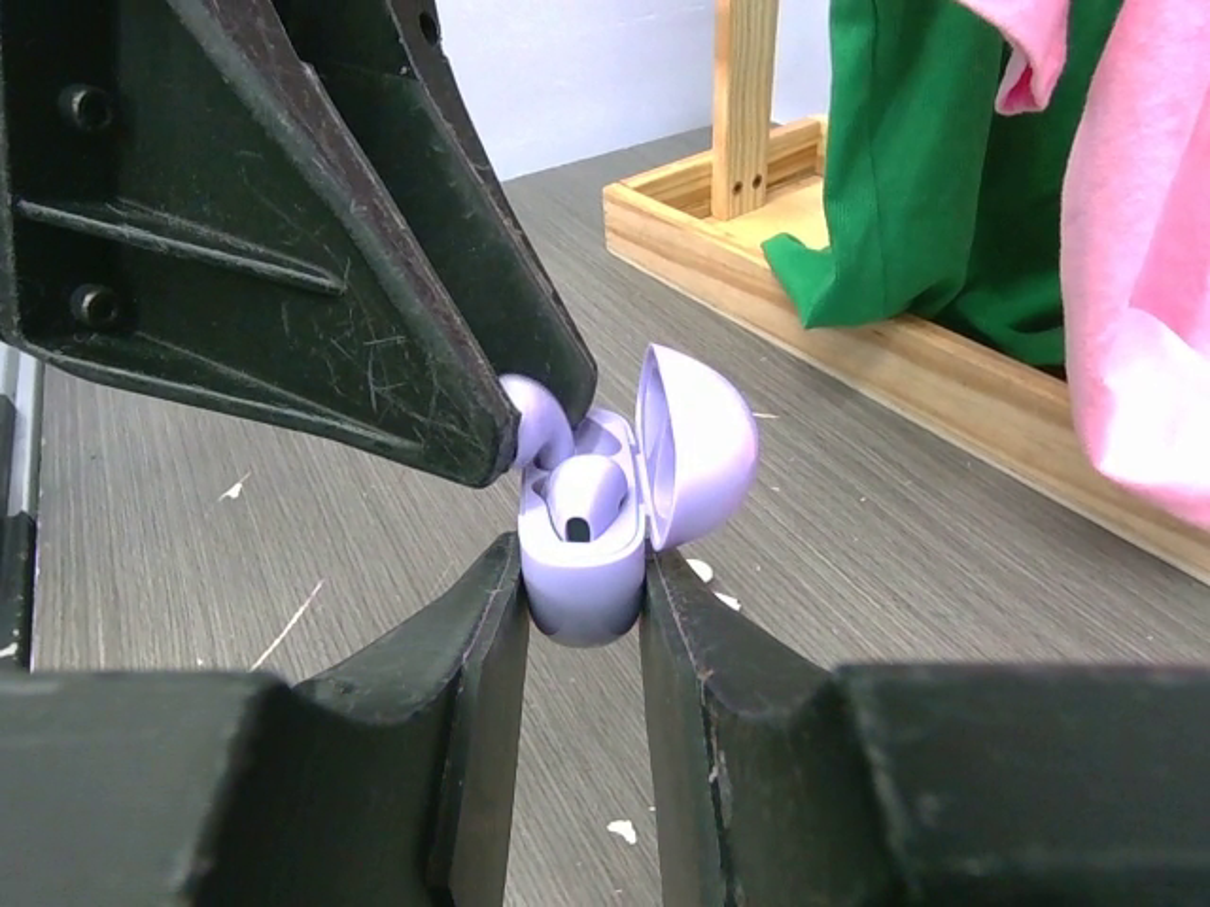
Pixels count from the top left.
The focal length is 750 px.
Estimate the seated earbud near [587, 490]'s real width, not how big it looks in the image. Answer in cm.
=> 1.3 cm
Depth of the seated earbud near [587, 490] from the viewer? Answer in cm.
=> 11.5 cm
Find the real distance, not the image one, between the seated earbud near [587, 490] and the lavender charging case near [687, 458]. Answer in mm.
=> 16 mm
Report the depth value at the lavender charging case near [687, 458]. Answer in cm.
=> 11.2 cm
